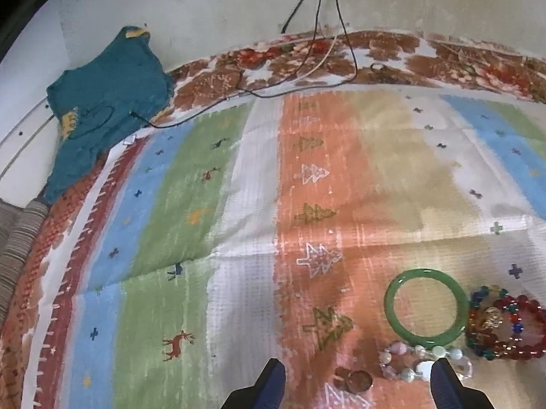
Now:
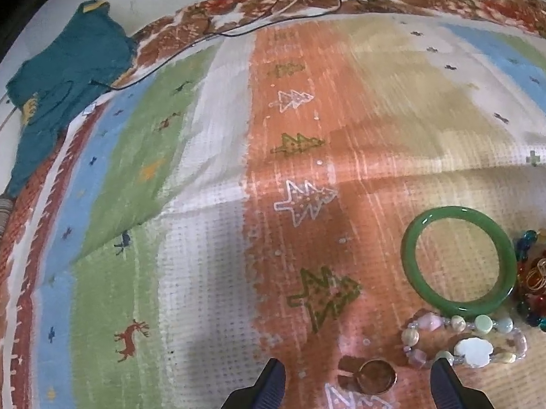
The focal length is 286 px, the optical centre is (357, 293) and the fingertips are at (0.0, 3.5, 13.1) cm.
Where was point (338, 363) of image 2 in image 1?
[334, 371]
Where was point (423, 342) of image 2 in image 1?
[395, 362]
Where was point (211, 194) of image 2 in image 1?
[250, 246]
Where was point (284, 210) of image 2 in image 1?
[303, 264]
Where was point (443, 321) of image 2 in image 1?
[409, 349]
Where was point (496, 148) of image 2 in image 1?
[465, 222]
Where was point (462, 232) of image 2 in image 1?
[430, 287]
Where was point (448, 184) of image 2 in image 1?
[423, 251]
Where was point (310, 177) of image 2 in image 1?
[323, 242]
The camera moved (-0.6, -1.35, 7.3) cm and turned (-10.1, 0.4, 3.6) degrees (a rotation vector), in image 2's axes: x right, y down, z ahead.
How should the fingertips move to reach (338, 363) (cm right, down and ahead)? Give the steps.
In image 1: (334, 371)
Lens distortion: small
Corrected for the turn = (334, 371) rotated by (10.1, -0.4, -3.6) degrees = (336, 320)
Shift in y = 320 − 363 = -43 px
Pixels from centre = 320 − 293 = 27 px
Depth = (focal length × move down − pixels from centre × move ahead) ÷ shift = (286 × (-1.35) − 27 × 7.3) ÷ (-43) = (-386.1 − 197.1) ÷ (-43) = -583.2 ÷ (-43) = 13.6 cm
Right of the camera = (x − centre x) × depth ÷ focal length = (338 − 357) × 13.6 ÷ 286 = -0.9 cm
Down from the camera = (y − centre y) × depth ÷ focal length = (363 − 293) × 13.6 ÷ 286 = 3.3 cm
From the fingertips = (right, down, depth) − fingertips = (-0.9, 3.3, 13.6) − (0.0, 3.5, 13.1) = (-0.9, -0.2, 0.5) cm
Would the fingertips close on that exact spot? maybe
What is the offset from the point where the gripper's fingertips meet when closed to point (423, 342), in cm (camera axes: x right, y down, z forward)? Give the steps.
In image 1: (395, 362)
Lens distortion: small
Corrected for the turn = (395, 362) rotated by (10.1, -0.4, -3.6) degrees = (395, 308)
Shift in y = 308 − 342 = -34 px
Pixels from centre = 308 − 293 = 15 px
Depth = (focal length × move down − pixels from centre × move ahead) ÷ shift = (286 × (-1.35) − 15 × 7.3) ÷ (-34) = (-386.1 − 109.5) ÷ (-34) = -495.6 ÷ (-34) = 14.6 cm
Right of the camera ≈ 3.5 cm
Down from the camera ≈ 2.6 cm
From the fingertips = (right, down, depth) − fingertips = (3.5, 2.6, 14.6) − (0.0, 3.5, 13.1) = (3.5, -0.9, 1.5) cm
Would the fingertips close on that exact spot? no
